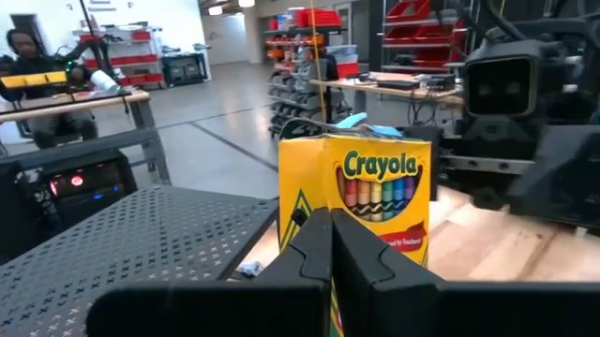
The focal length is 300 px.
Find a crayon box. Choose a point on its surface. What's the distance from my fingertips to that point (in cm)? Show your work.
Where the fingertips would meet: at (330, 224), depth ≈ 11.0 cm
Crayon box: at (361, 173), depth ≈ 12.0 cm
Forward = object depth − fingertip depth = 12.0 − 11.0 = 1.0 cm
Right of the fingertips ≈ 1.3 cm
Down from the fingertips ≈ -1.8 cm
Total distance = √(forward² + right² + down²) = √(1.0² + 1.3² + (-1.8)²) = 2.4 cm
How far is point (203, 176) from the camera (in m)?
2.894
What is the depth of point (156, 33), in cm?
533.5
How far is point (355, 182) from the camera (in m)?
0.118
